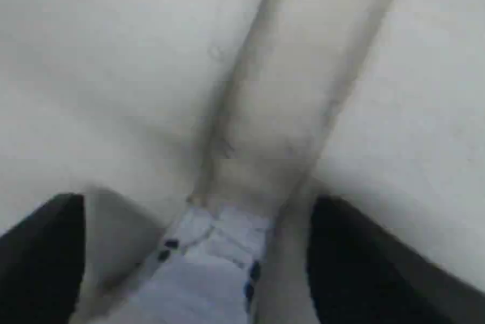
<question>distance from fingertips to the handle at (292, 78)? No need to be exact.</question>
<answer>0.04 m</answer>
